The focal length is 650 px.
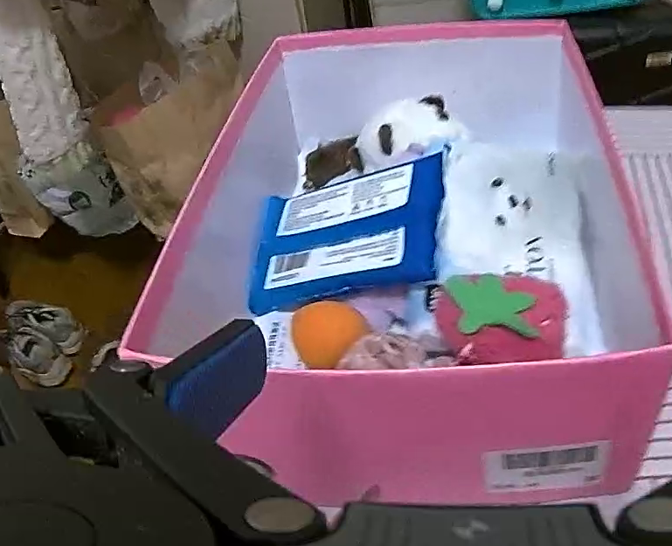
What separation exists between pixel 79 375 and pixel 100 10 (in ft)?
2.573

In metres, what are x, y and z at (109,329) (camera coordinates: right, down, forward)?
(-0.500, 0.135, 1.376)

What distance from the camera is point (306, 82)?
0.461 m

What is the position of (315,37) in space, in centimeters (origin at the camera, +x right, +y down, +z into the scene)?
(-1.8, -16.2, 43.4)

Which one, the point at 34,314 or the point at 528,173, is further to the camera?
the point at 34,314

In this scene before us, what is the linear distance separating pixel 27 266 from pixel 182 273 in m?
1.522

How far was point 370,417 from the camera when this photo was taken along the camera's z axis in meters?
0.234

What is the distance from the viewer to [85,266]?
1593 mm

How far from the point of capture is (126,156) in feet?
3.807

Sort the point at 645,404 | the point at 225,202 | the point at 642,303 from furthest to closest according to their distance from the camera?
the point at 225,202 > the point at 642,303 > the point at 645,404

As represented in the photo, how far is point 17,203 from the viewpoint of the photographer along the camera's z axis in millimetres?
1408

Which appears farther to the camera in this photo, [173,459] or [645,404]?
[645,404]

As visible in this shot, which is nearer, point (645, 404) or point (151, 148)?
point (645, 404)

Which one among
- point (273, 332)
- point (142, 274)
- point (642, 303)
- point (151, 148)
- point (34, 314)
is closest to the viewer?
point (642, 303)

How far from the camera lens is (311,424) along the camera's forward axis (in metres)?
0.243

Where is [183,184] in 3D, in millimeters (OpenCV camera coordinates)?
(-291, -158, 1201)

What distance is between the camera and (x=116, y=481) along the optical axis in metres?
0.070

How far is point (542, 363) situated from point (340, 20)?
4.518 ft

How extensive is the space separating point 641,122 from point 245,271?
0.343m

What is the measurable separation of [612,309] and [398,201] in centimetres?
13.1

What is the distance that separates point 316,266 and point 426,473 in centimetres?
14.6

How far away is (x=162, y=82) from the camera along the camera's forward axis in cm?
120.5

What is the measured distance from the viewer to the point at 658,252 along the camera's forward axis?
0.377 metres
